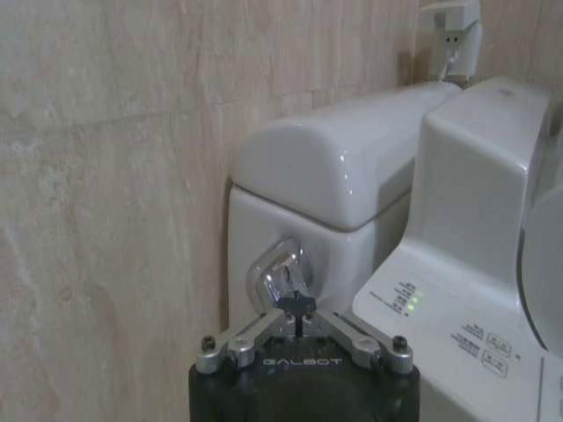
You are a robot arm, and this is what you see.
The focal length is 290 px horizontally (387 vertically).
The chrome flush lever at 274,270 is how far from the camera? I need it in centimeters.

24.4 cm

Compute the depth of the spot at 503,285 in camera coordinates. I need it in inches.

7.5 in

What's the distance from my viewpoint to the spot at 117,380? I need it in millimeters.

299 mm

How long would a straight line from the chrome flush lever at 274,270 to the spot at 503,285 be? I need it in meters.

0.164 m

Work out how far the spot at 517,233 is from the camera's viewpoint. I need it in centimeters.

18.1 cm

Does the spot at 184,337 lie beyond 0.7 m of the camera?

no

